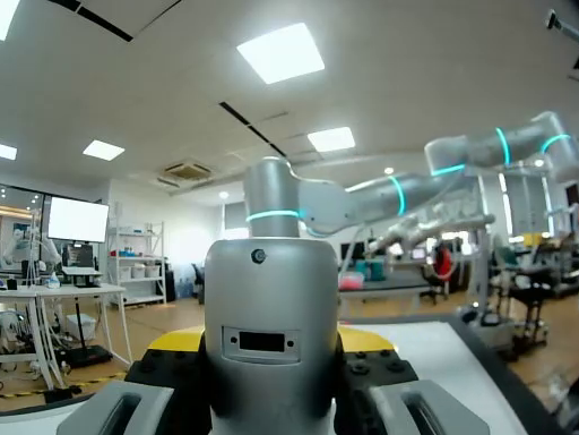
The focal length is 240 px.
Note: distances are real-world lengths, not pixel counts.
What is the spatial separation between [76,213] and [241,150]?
102.43 inches

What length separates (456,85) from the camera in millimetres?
1900

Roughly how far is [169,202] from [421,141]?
5385 millimetres

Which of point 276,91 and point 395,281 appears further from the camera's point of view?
point 276,91

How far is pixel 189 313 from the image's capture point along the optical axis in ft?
12.30

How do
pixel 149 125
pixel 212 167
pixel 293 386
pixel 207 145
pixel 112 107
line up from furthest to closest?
pixel 212 167
pixel 207 145
pixel 149 125
pixel 112 107
pixel 293 386

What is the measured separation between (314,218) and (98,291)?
176.3 centimetres

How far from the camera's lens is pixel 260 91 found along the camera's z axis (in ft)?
7.39

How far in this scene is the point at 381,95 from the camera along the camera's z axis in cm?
233.5

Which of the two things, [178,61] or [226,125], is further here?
[226,125]

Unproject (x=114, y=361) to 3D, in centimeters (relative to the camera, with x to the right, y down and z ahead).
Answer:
(-159.6, 132.7, 146.6)

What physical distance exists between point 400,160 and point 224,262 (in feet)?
14.72

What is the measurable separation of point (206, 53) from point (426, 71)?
2.11 meters

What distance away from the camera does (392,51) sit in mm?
1632

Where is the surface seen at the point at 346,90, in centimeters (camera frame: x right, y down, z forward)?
(62.8, -137.1, 227.6)

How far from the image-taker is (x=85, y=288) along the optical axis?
1312 mm

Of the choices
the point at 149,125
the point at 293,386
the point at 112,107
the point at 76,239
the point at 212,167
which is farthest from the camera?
the point at 212,167

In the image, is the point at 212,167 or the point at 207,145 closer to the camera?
the point at 207,145

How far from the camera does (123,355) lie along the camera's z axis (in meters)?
1.66

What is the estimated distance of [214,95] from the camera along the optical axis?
221.3 cm

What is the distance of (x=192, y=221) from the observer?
572.7cm

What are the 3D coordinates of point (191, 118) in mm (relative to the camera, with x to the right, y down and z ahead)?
(-1171, -1219, 2569)

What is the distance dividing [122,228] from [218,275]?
4.89m
